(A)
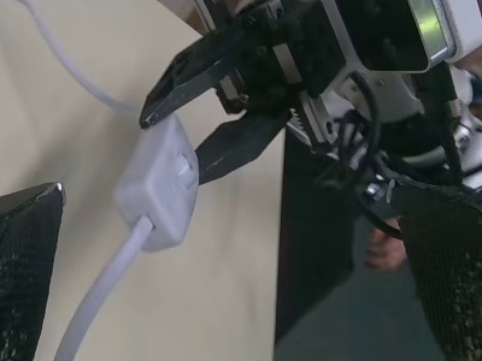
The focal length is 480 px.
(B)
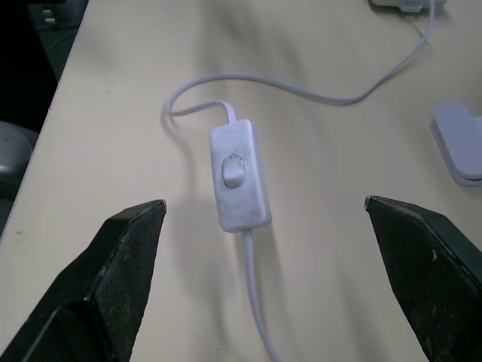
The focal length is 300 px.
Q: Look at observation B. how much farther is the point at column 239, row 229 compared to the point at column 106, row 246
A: 0.077 metres
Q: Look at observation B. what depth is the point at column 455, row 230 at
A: 0.070 metres
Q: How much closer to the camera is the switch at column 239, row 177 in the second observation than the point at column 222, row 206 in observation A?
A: 0.233 metres
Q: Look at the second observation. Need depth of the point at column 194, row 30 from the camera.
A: 0.301 metres
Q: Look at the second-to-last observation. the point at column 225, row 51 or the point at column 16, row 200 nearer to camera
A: the point at column 16, row 200
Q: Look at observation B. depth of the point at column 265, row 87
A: 0.271 metres
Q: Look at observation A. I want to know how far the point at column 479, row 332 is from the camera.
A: 0.078 metres
